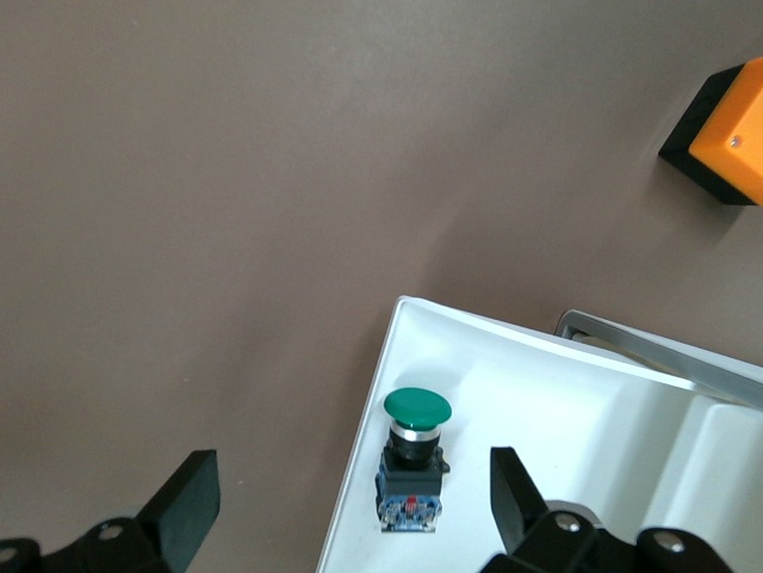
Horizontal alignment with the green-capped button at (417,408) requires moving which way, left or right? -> Right
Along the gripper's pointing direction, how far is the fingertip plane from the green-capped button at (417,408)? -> About 90mm
